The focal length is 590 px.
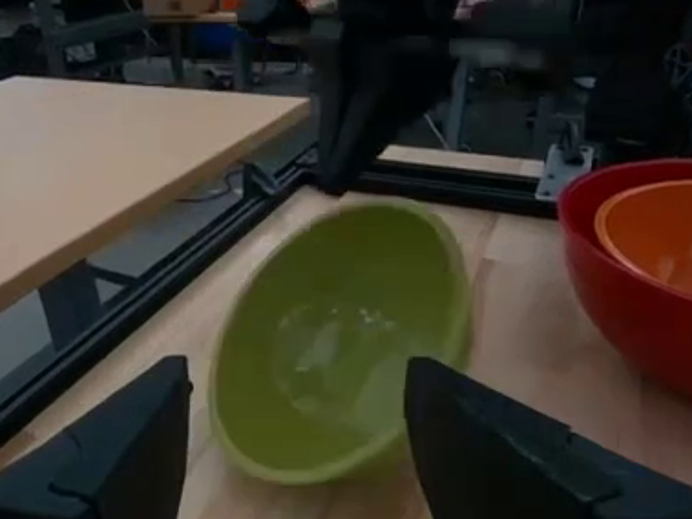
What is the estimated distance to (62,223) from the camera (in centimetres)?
60.3

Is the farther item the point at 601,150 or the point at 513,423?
the point at 601,150

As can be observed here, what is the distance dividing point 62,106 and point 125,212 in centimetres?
50.9

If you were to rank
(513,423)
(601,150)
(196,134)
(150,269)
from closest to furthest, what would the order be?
(513,423) → (150,269) → (601,150) → (196,134)

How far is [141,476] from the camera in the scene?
6.7 cm

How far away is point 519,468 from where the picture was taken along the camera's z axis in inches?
2.90

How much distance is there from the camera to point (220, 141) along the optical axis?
32.42 inches

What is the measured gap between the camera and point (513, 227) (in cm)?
68.7

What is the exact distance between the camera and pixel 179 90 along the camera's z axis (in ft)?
3.534

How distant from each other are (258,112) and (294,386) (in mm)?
648

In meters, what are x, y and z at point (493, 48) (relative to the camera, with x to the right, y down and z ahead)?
(0.062, -0.090, 0.269)

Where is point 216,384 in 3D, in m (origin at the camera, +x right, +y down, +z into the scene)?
(-0.084, 0.081, 0.371)

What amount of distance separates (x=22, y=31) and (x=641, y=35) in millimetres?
3635

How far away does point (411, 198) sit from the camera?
0.756 m

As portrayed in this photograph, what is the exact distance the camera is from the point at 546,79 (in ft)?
0.890

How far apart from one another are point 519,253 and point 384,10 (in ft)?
1.273

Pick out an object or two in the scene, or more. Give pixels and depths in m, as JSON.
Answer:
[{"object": "olive green bowl", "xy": [335, 342], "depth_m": 0.406}]
